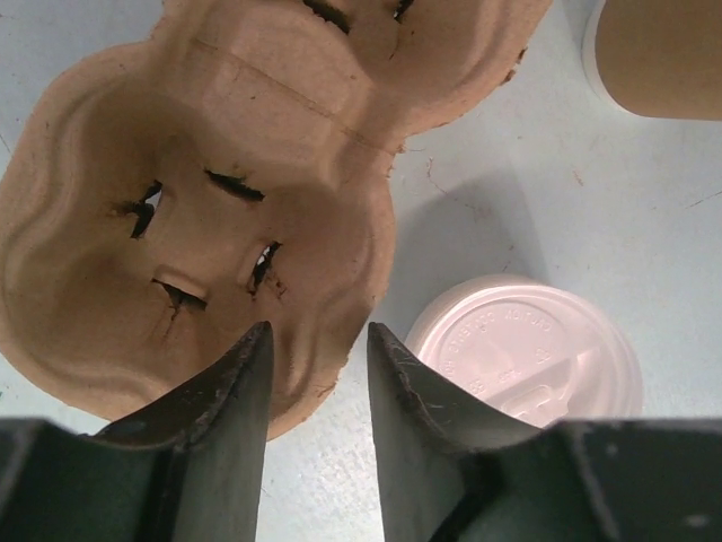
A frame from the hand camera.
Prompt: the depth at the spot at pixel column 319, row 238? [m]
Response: around 0.149 meters

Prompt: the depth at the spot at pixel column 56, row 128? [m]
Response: around 0.112 meters

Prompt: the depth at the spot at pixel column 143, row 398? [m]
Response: around 0.135 meters

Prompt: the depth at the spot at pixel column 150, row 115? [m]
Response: around 0.128 meters

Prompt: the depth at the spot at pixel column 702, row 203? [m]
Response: around 0.255 meters

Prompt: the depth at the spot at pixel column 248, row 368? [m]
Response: around 0.102 meters

